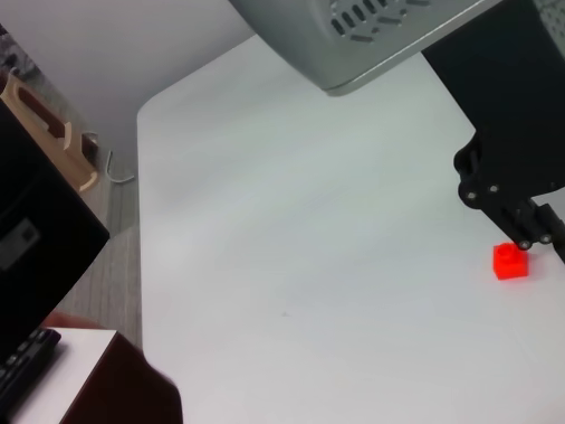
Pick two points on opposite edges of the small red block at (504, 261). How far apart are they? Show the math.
Physical size ≈ 1.7 cm
Opposite edges: (492, 261), (527, 261)
Size in the image = 527 − 492 = 35 px
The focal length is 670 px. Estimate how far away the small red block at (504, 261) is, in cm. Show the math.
Distance = focal length × physical size / size in the image = 670 × 1.7 / 35 = 32.5 cm
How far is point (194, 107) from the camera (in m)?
0.672
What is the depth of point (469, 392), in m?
0.305
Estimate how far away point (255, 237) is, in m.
0.465
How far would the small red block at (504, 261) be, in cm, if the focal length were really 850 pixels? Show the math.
Distance = focal length × physical size / size in the image = 850 × 1.7 / 35 = 41.3 cm
